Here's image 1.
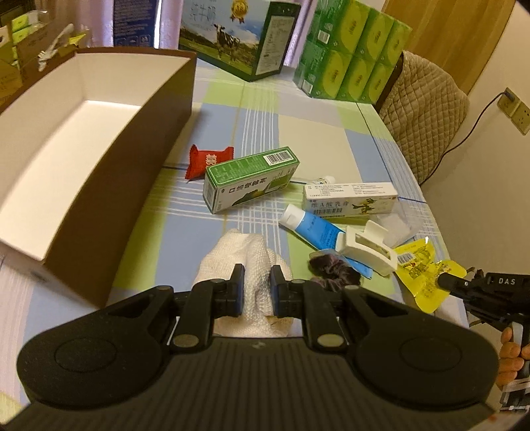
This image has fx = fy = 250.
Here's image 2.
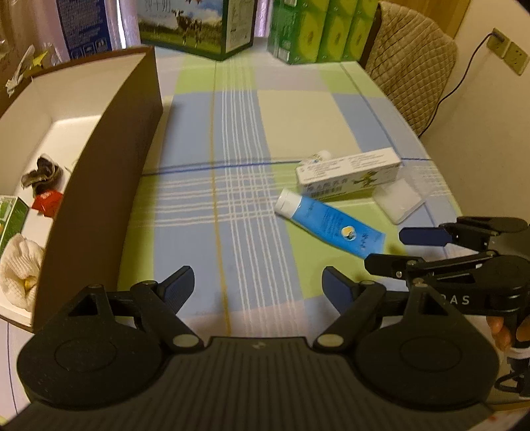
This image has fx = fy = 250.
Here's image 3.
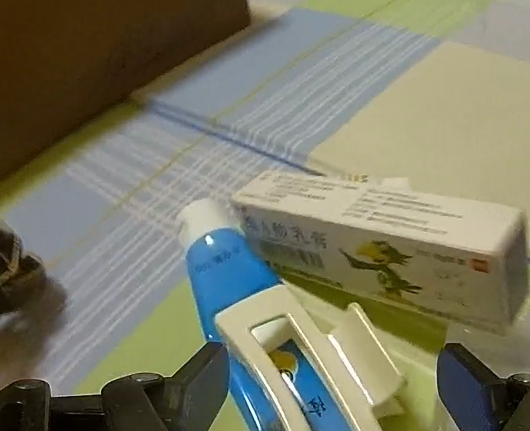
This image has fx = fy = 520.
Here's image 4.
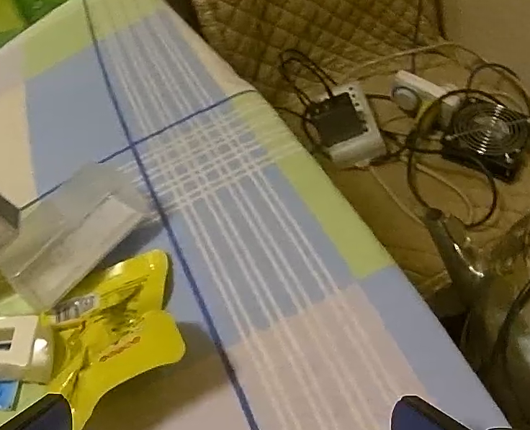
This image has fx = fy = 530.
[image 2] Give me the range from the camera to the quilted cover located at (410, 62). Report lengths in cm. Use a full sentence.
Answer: The camera is separated from the quilted cover located at (410, 62) by 58.1cm.
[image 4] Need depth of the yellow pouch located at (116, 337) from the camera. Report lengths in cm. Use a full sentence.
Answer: The z-distance from the camera to the yellow pouch located at (116, 337) is 23.9cm.
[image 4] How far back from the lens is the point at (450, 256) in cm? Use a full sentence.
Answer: The z-distance from the camera to the point at (450, 256) is 48.0cm.
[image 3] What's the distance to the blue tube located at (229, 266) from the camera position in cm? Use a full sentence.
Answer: The camera's distance to the blue tube located at (229, 266) comes out to 22.8cm.
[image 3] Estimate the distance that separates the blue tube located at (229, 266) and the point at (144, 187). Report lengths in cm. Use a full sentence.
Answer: The distance from the blue tube located at (229, 266) to the point at (144, 187) is 10.9cm.
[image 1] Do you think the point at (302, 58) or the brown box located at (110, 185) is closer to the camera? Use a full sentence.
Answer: Of the two, the point at (302, 58) and the brown box located at (110, 185), the one nearest the camera is the brown box located at (110, 185).
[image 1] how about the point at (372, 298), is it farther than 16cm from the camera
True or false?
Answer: false
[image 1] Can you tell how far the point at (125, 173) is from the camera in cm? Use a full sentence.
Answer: The z-distance from the camera to the point at (125, 173) is 20.4cm.
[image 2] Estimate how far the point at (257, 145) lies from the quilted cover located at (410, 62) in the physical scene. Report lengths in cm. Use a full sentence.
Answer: The point at (257, 145) lies at a distance from the quilted cover located at (410, 62) of about 67.3cm.
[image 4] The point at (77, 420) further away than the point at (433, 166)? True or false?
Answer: false
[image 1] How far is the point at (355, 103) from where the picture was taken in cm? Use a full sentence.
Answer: Relative to the camera, the point at (355, 103) sits at a depth of 58.6cm.
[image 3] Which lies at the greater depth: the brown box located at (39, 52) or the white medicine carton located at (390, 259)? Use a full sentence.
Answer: Comparing how far the brown box located at (39, 52) and the white medicine carton located at (390, 259) are from the camera, the farther is the brown box.
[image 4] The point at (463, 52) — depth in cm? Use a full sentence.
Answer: In camera coordinates, the point at (463, 52) has a depth of 84.8cm.
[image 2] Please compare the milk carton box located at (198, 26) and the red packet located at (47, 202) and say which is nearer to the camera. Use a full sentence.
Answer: Between the milk carton box located at (198, 26) and the red packet located at (47, 202), the one closer to the camera is the red packet.
